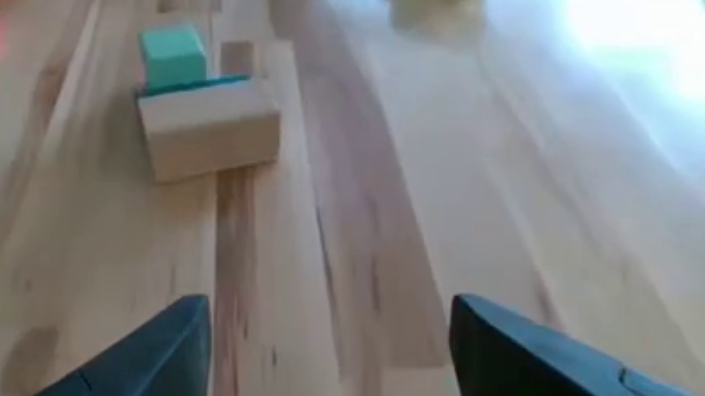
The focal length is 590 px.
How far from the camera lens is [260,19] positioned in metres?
0.388

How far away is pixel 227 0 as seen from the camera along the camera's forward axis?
40.2cm

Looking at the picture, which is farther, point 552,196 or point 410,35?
point 410,35

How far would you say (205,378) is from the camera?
9.8cm

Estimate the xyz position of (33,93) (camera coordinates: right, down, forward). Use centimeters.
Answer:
(-17.4, -5.7, 30.7)

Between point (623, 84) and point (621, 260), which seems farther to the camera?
point (623, 84)

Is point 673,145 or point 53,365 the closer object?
point 53,365

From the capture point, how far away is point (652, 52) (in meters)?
0.398

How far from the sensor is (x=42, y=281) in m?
0.222

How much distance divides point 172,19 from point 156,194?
0.544 feet

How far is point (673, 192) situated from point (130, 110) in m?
0.271

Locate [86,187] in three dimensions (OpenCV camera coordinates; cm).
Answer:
(-12.2, -0.5, 26.1)

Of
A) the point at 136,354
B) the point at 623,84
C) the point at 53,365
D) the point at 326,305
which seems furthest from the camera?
the point at 623,84

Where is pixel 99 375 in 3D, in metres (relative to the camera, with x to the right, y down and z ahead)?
(-0.031, 0.022, 0.070)

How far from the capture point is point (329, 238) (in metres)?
0.254

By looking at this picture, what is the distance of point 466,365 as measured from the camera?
10.0cm

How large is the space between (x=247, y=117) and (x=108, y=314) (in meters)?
0.104

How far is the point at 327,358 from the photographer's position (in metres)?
0.213

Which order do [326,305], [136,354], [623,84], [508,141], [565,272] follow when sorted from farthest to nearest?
[623,84] > [508,141] > [565,272] > [326,305] > [136,354]

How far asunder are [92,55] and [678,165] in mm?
323

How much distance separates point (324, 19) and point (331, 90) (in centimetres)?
8.3

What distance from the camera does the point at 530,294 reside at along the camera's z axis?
9.64 inches

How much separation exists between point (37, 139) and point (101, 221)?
0.071 m
